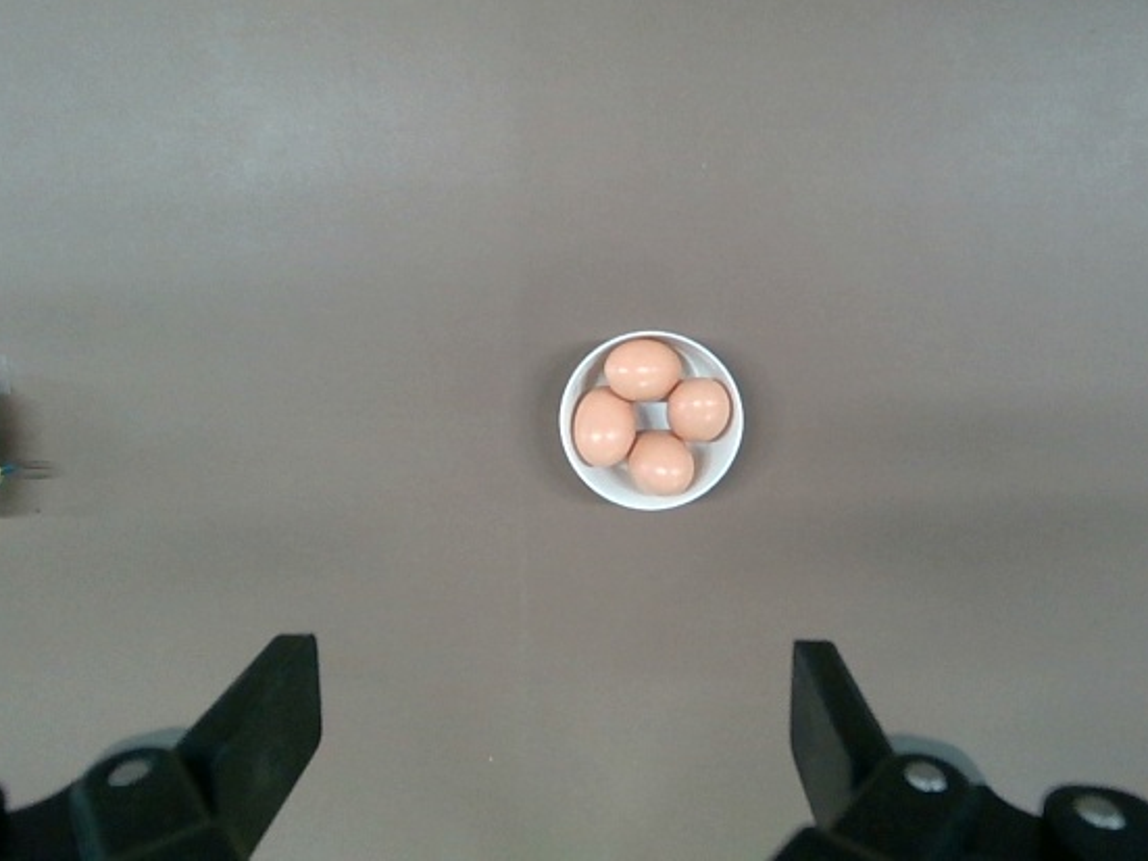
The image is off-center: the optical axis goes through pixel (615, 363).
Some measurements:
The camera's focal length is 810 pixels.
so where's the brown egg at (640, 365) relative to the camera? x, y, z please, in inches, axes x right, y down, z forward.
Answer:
(0.6, 0.0, 20.4)
